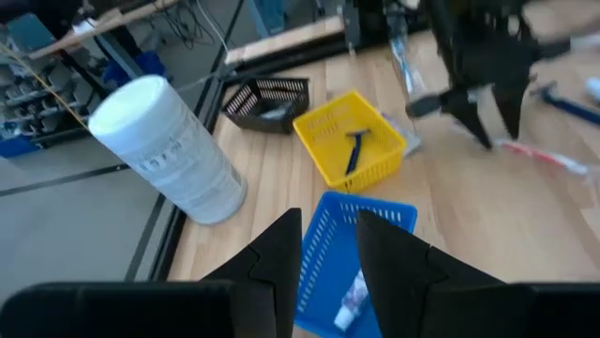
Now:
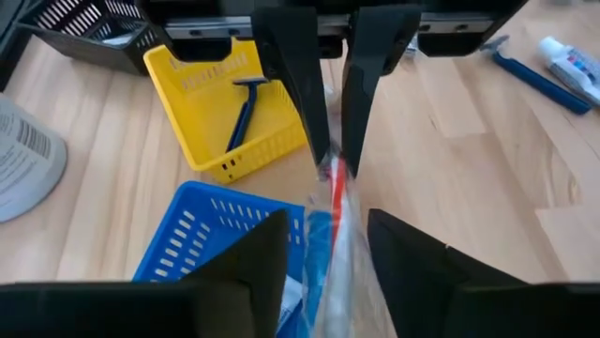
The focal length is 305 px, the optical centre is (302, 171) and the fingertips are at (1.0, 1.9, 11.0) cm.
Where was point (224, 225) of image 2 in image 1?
[345, 222]
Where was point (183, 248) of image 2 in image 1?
[322, 237]
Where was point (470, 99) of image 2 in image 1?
[524, 133]
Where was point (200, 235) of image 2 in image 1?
[332, 227]
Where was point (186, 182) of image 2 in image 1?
[325, 192]
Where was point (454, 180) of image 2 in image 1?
[510, 191]
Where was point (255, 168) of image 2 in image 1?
[362, 187]
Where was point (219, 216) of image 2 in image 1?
[343, 215]
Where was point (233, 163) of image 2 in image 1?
[351, 183]
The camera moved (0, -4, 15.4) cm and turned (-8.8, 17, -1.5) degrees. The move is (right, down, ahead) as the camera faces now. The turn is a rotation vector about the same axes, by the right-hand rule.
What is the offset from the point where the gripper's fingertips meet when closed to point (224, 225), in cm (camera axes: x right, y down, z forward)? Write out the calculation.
Match in image 1: (345, 222)
Lens distortion: small
Without the rotation = (345, 222) rotated by (8.8, -17, 1.5) degrees = (253, 174)
Disparity in y = 174 - 225 = -51 px
Pixels from centre = 174 - 171 = 3 px
Depth = (focal length * move down - pixels from centre * move ahead) / disparity = (305 * (-4) - 3 * 15.4) / (-51) = (-1220 - 46.2) / (-51) = -1266.2 / (-51) = 24.8 cm
Right of the camera = (x - centre x) * depth / focal length = (224 - 302) * 24.8 / 305 = -6.3 cm
Down from the camera = (y - centre y) * depth / focal length = (225 - 171) * 24.8 / 305 = 4.4 cm
From the fingertips = (right, down, depth) - fingertips = (-6.3, 4.4, 24.8) - (1.0, 1.9, 11.0) = (-7.3, 2.5, 13.8) cm
Between the fingers? no
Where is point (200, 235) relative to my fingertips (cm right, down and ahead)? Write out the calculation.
Match in image 1: (332, 227)
Lens distortion: small
Without the rotation = (332, 227) rotated by (8.8, -17, 1.5) degrees = (240, 179)
Disparity in y = 179 - 235 = -56 px
Pixels from centre = 179 - 171 = 8 px
Depth = (focal length * move down - pixels from centre * move ahead) / disparity = (305 * (-4) - 8 * 15.4) / (-56) = (-1220 - 123.2) / (-56) = -1343.2 / (-56) = 24.0 cm
Right of the camera = (x - centre x) * depth / focal length = (200 - 302) * 24.0 / 305 = -8.0 cm
Down from the camera = (y - centre y) * depth / focal length = (235 - 171) * 24.0 / 305 = 5.0 cm
From the fingertips = (right, down, depth) - fingertips = (-8.0, 5.0, 24.0) - (1.0, 1.9, 11.0) = (-9.0, 3.1, 13.0) cm
Between the fingers? no
